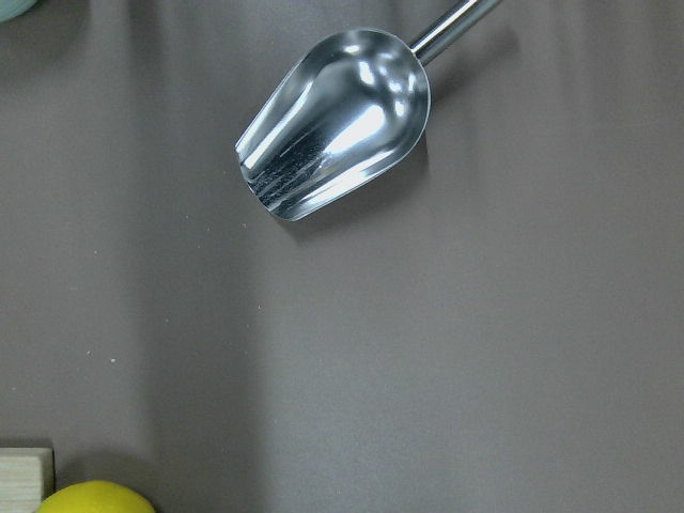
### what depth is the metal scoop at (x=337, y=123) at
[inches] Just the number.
13.3

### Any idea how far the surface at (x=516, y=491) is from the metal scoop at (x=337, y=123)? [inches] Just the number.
11.9

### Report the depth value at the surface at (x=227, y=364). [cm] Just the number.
37.4

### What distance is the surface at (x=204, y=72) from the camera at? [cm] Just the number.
37.2

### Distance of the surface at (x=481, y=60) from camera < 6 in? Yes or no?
no

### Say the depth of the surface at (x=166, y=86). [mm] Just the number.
372

